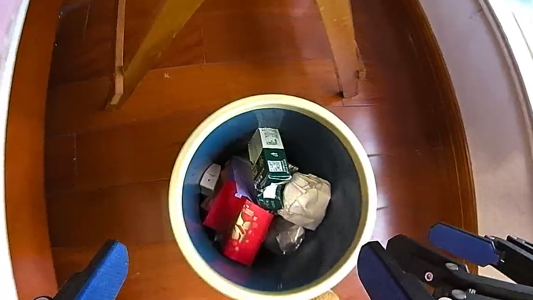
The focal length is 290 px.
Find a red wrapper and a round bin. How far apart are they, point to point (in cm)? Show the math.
Red wrapper: pixel (247, 236), depth ≈ 40.3 cm
Round bin: pixel (321, 146), depth ≈ 38.4 cm
Difference across the image ≈ 16.4 cm
Depth difference = 40.3 - 38.4 = 1.9 cm
Distance = √(difference across the image² + depth difference²) = √(16.4² + 1.9²) = 16.5 cm
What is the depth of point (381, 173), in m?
0.585
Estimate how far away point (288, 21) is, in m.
0.599
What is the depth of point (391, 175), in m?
0.588
